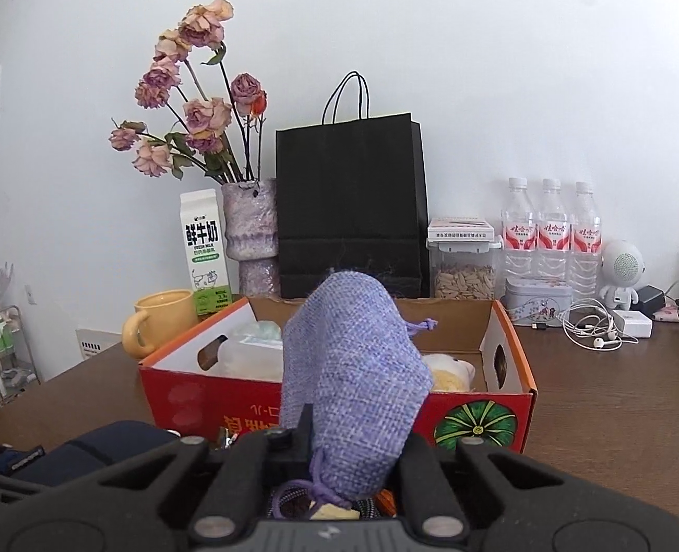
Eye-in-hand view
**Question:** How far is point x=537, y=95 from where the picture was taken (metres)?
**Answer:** 0.585 m

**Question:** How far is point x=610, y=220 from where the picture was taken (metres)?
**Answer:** 0.578 m

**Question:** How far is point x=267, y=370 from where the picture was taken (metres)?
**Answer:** 0.353 m

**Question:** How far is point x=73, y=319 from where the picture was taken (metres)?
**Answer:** 1.204 m

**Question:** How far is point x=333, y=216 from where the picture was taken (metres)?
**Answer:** 0.657 m

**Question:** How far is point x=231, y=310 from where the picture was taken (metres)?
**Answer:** 0.483 m

